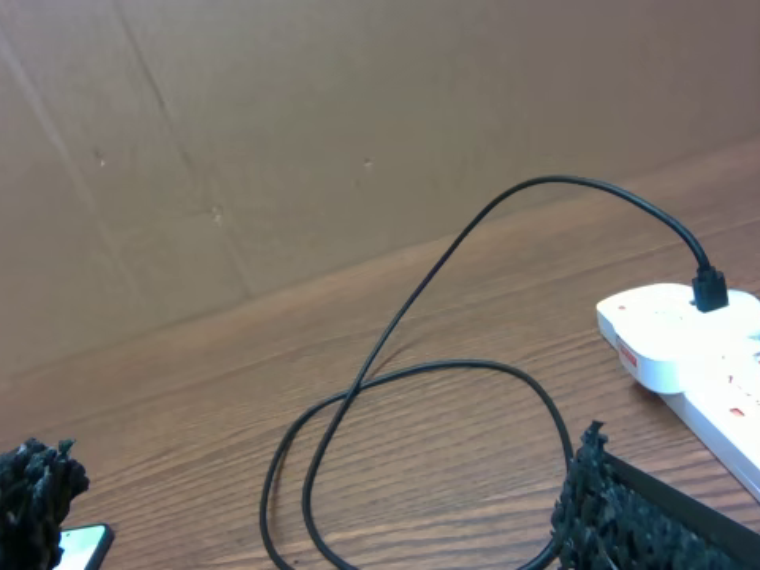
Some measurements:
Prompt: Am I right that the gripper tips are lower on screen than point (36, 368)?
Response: yes

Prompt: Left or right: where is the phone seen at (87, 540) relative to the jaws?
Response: left

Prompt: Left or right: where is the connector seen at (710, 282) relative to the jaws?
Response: right

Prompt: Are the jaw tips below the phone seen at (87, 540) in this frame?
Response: no

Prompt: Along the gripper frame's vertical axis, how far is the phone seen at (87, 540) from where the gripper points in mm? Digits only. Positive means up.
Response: -250

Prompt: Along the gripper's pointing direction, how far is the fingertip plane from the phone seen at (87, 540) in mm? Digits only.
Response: 184

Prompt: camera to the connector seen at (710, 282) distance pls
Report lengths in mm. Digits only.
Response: 264

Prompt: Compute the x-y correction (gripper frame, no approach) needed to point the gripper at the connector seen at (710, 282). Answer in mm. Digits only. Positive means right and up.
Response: [202, -39]

